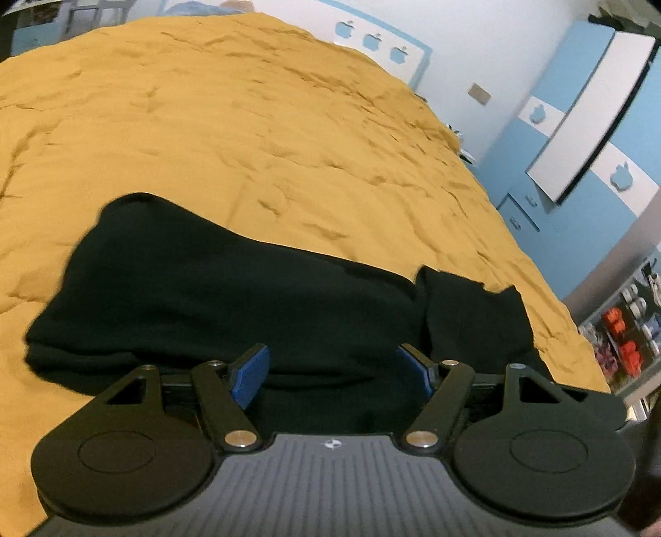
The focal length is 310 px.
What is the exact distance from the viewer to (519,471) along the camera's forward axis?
4.4 centimetres

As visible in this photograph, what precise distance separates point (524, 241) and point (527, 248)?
0.161 ft

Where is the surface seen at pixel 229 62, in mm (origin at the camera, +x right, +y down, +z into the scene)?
(-336, -703, 795)

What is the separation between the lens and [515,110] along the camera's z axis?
1.728 metres

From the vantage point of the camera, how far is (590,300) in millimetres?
1250

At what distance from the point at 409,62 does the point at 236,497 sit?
203.5cm

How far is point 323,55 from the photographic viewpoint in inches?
42.15

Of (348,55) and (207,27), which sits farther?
(348,55)

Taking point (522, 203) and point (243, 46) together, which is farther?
point (522, 203)

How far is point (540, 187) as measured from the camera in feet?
4.987

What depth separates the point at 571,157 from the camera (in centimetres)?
127.0

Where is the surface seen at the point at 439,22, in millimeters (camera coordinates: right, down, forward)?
(678, -1565, 1315)

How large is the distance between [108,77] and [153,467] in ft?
2.677

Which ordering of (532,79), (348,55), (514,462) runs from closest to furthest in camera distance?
1. (514,462)
2. (348,55)
3. (532,79)

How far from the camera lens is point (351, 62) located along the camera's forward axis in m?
1.124

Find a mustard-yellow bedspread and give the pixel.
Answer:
(248, 124)

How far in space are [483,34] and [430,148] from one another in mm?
1334

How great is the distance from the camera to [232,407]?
0.073 m
